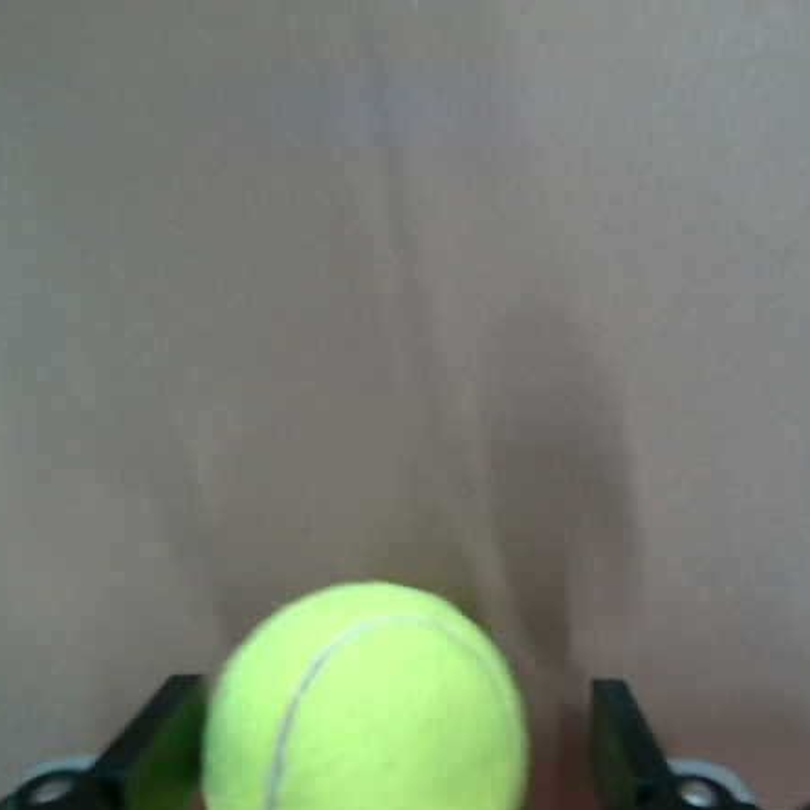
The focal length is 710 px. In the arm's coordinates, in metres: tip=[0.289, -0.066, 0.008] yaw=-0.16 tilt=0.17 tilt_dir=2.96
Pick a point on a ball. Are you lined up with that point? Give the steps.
Ball: at (363, 728)
Going straight down, the gripper lands at: (404, 700)
Gap right in the image ~ 0.002 m
Gap up in the image ~ 0.013 m (as if seen from straight overhead; perspective puts the point's pixel below the landing spot)
Image right, in the arm's axes = (cos(yaw), sin(yaw)) = (cos(-0.16), sin(-0.16)) = (0.987, -0.159)
Image up, in the arm's axes = (-sin(yaw), cos(yaw)) = (0.159, 0.987)
Move = gap right * image right + gap up * image up = 0.002 * (0.987, -0.159) + 0.013 * (0.159, 0.987) = (0.004, 0.013) m
New position = tip + move = (0.289, -0.066) + (0.004, 0.013) = (0.293, -0.053) m
Distance to move = sqrt(0.004**2 + 0.013**2) = 0.014 m
Lined up (within 0.02 m)? 0.014 < 0.02, so yes
